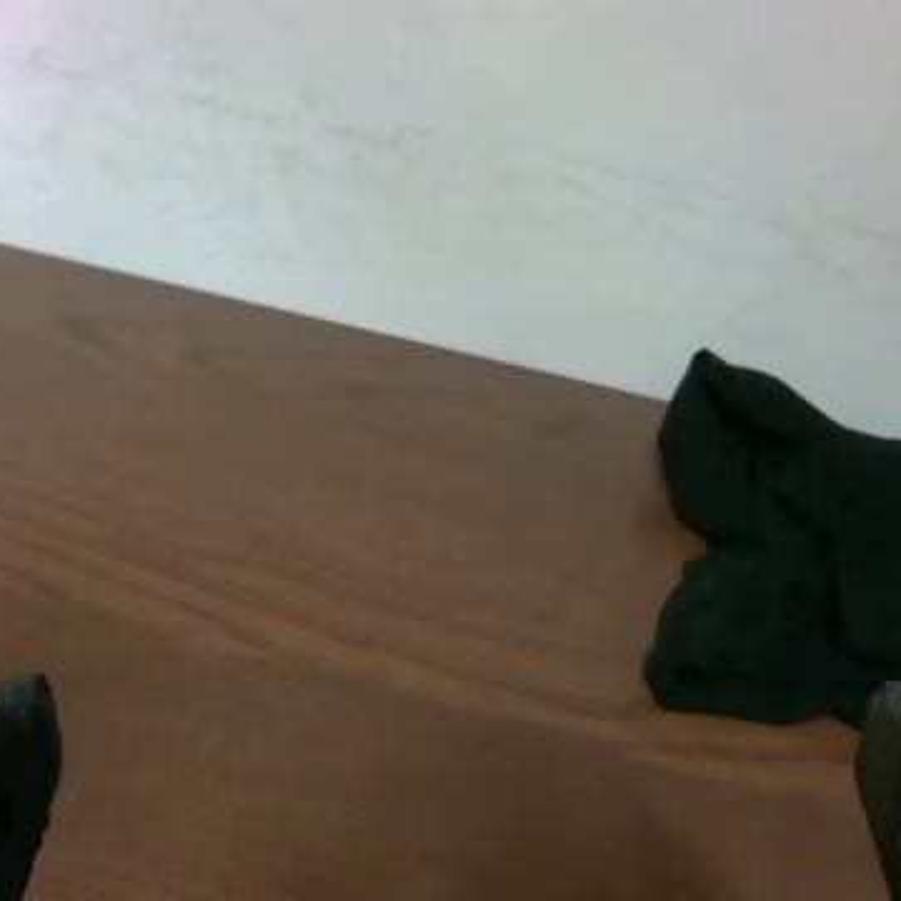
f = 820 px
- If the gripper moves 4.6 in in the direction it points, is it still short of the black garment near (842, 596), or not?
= Yes
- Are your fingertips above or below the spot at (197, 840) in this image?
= Above
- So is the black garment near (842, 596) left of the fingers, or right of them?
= right
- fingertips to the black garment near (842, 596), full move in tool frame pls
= Right 7.1 in, down 6.0 in and forward 9.8 in
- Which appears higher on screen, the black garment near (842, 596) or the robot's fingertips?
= The black garment near (842, 596)
